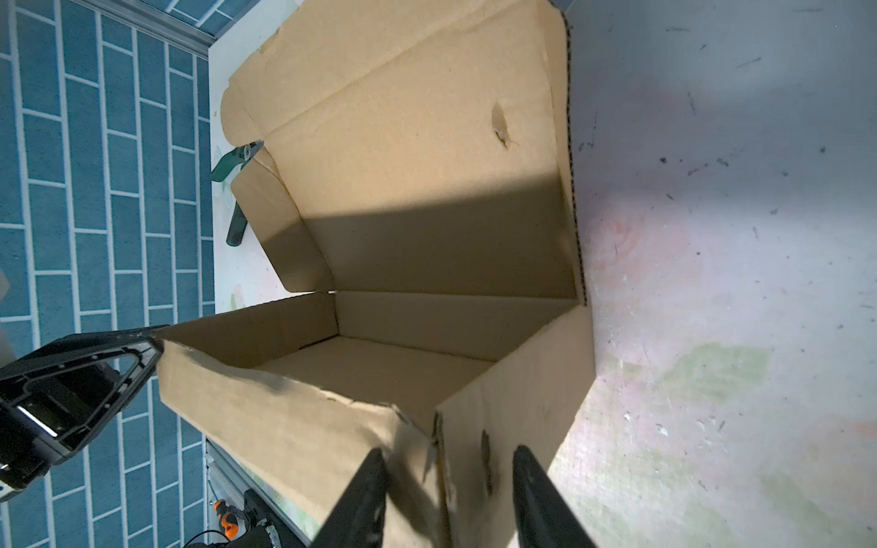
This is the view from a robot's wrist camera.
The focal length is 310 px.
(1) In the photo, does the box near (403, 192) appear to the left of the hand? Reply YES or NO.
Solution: YES
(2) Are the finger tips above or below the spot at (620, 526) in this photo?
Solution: Above
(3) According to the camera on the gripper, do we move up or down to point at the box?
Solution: Up
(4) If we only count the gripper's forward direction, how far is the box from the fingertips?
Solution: 6.4 inches
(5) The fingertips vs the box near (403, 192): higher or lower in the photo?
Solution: Lower
